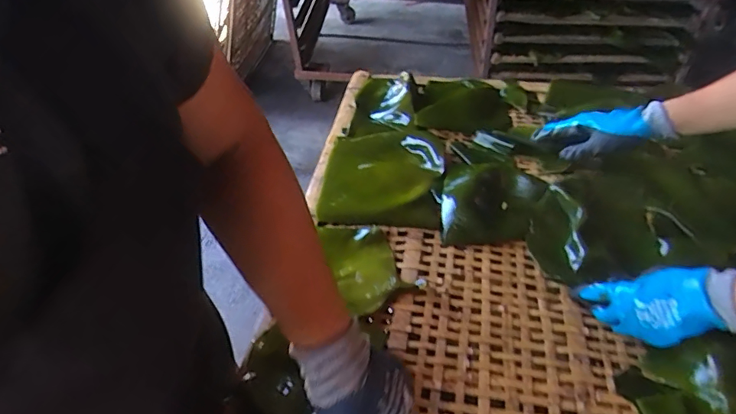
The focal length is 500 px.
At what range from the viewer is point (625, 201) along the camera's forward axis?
0.827 metres

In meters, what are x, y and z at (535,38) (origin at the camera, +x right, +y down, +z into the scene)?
(0.883, -0.887, 2.628)

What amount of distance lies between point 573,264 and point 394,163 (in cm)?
34.7

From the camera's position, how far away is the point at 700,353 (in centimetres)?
58.4

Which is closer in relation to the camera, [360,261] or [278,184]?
[278,184]

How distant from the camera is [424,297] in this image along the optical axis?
0.670 m

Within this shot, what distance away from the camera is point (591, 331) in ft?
2.074

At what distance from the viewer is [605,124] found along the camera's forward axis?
77.2 cm

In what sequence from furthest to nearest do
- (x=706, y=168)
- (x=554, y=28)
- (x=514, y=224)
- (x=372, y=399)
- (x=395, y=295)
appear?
(x=554, y=28)
(x=706, y=168)
(x=514, y=224)
(x=395, y=295)
(x=372, y=399)

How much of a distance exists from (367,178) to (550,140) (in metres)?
0.317

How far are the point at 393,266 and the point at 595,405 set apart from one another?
30.2 centimetres

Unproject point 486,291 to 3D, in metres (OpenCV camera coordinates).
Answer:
(0.162, 0.115, 0.682)

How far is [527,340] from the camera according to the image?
62.2 centimetres

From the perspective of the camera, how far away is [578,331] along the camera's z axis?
0.633m

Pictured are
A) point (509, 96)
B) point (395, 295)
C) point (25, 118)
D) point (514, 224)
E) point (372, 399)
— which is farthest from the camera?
point (509, 96)

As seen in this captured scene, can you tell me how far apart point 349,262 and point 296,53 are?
1983 millimetres

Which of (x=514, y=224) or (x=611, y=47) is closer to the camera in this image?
(x=514, y=224)

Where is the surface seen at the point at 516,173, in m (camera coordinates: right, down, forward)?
(0.245, -0.055, 0.828)

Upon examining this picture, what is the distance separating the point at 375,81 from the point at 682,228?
0.669 meters

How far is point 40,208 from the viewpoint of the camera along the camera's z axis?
0.671 feet

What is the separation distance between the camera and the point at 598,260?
68.6 cm

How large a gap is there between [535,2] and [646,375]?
2.314 metres
